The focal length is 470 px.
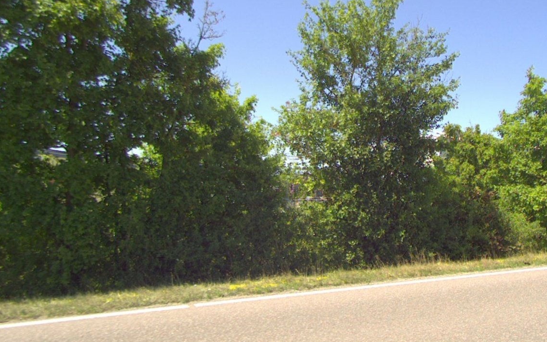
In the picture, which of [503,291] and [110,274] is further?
[110,274]

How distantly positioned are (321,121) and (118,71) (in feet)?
13.3

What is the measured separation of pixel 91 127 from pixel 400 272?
5624 mm

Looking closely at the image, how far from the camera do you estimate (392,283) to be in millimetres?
7163

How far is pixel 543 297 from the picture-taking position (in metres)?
6.28

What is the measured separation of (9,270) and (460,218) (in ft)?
34.1

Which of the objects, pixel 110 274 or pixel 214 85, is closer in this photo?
pixel 110 274

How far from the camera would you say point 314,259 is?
32.6ft

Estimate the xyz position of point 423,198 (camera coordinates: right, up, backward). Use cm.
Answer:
(355, -63, -1099)

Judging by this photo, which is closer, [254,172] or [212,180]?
[212,180]

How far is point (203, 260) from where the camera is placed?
346 inches

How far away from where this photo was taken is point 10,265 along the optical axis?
7.46m

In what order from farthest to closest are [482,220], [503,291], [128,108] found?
[482,220], [128,108], [503,291]

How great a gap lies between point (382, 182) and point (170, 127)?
15.8ft

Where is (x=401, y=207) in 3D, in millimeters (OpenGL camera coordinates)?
(2978, -819, -10814)

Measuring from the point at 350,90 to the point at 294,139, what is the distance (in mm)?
1606

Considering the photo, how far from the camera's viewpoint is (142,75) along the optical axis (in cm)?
852

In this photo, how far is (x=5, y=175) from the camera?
722 centimetres

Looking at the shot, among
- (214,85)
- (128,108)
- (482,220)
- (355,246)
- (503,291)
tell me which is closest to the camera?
(503,291)

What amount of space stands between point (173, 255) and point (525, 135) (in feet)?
38.0

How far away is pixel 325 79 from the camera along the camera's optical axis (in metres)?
11.8

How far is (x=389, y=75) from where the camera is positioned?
11.2m

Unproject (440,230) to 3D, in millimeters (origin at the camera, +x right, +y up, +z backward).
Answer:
(4118, -1407, -11419)
